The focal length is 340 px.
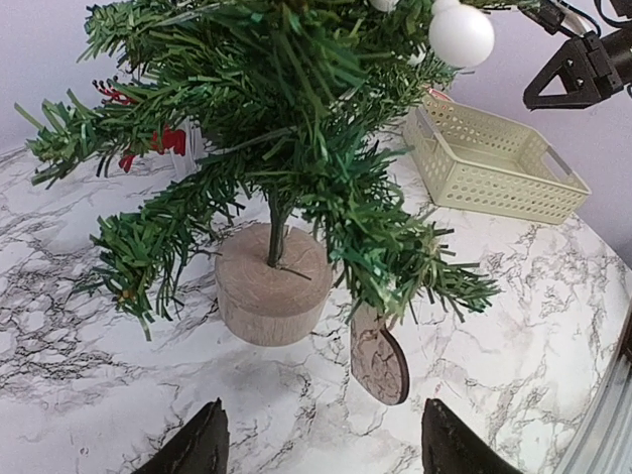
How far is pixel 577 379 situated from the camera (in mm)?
280

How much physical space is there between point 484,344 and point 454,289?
0.229m

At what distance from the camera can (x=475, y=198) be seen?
429 millimetres

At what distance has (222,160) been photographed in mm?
133

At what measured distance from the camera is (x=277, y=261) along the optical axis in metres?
0.259

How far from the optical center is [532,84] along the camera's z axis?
0.292 meters

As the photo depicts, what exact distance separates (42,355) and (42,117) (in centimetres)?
41.4

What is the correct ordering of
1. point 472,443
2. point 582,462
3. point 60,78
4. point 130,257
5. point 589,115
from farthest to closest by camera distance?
point 589,115 > point 60,78 > point 582,462 > point 130,257 > point 472,443

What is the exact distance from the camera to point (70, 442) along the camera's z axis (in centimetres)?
17.4

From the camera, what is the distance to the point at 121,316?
25.7 centimetres

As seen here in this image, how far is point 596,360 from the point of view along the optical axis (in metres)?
0.300

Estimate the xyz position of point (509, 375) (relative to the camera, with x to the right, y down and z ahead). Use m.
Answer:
(0.190, 0.136, 0.278)

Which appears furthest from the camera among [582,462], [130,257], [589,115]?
[589,115]

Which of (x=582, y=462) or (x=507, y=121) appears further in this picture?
(x=507, y=121)

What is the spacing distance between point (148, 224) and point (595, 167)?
772 millimetres

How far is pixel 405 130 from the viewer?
55.1 cm

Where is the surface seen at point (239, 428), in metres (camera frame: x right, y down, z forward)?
(-0.056, 0.138, 0.216)

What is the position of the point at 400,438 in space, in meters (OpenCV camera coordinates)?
(0.066, 0.156, 0.227)

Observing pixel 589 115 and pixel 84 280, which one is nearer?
pixel 84 280

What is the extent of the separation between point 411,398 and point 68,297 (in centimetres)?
31.9

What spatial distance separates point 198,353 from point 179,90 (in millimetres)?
207

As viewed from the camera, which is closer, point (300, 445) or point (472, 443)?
point (472, 443)

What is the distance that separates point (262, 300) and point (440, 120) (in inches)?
18.77
